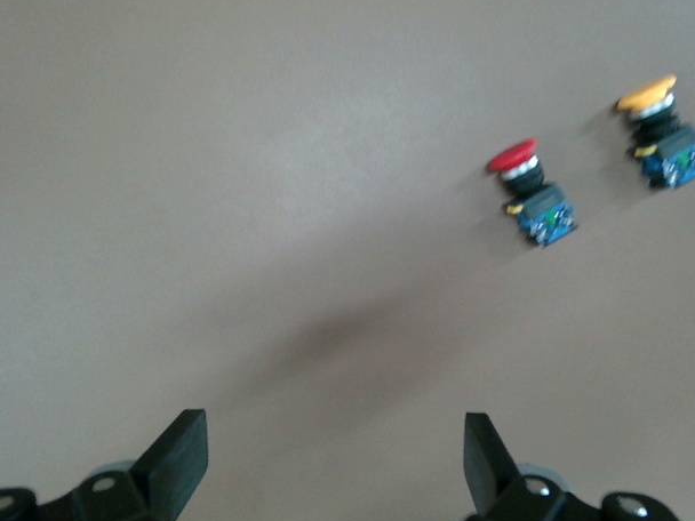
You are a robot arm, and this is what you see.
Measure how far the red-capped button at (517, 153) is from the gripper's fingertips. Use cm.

I estimate 24.9 cm.

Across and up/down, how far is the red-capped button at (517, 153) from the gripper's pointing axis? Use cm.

It's 12.3 cm to the right and 12.2 cm up.

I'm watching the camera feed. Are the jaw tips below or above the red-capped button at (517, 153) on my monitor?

The jaw tips appear below the red-capped button at (517, 153) in the camera image.

